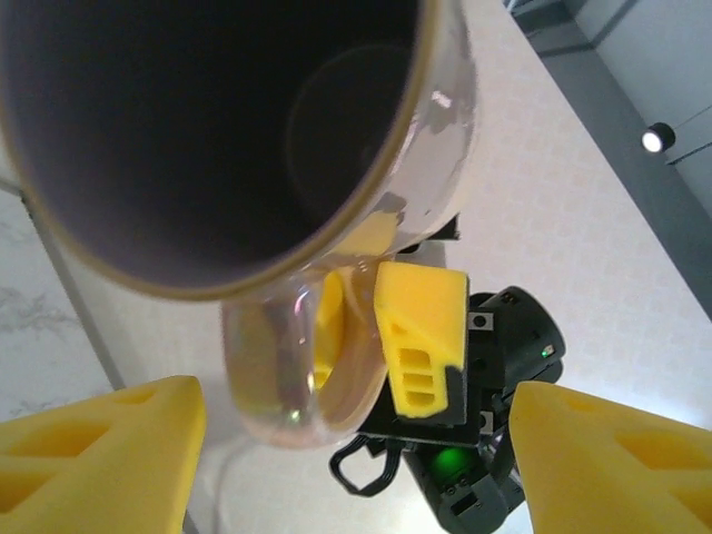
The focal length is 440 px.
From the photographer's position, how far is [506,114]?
0.815 meters

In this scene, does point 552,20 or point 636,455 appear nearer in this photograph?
point 636,455

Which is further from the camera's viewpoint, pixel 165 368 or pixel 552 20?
pixel 552 20

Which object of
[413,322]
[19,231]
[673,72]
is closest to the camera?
[413,322]

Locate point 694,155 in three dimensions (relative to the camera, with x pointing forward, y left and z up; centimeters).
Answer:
(271.9, -214.7, 69.3)

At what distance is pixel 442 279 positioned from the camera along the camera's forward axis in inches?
5.67

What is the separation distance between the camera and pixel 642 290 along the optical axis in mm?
780

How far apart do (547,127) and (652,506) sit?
877mm

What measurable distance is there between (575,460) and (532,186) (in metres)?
0.806

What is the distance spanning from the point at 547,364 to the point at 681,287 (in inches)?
27.30

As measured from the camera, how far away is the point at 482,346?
0.652 feet

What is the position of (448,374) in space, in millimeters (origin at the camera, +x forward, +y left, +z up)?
(140, -30, -35)

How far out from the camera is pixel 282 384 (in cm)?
8.5

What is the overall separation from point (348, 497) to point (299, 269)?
75.2 centimetres

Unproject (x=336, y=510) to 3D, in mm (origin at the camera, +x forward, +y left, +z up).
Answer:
(711, 29, -403)

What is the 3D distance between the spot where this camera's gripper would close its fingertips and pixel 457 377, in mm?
57

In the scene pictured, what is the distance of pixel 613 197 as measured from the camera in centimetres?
80.0

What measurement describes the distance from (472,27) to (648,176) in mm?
2657

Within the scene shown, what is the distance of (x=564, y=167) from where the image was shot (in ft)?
2.641

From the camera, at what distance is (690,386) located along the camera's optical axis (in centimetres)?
75.9

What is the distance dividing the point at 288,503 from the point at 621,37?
11.130 feet

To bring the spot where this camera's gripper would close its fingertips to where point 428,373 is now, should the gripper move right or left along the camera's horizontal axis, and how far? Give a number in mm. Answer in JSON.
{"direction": "right", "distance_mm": 23}

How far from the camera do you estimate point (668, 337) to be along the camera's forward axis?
2.528 ft

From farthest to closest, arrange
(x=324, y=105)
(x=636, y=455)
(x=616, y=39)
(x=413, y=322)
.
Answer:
1. (x=616, y=39)
2. (x=324, y=105)
3. (x=413, y=322)
4. (x=636, y=455)

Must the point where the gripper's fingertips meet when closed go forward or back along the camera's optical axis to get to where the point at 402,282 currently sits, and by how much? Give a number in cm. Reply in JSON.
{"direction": "forward", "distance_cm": 4.1}

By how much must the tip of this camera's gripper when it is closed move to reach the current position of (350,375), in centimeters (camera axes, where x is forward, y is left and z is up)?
(4.3, 0.2, -0.5)

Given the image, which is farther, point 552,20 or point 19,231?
point 552,20
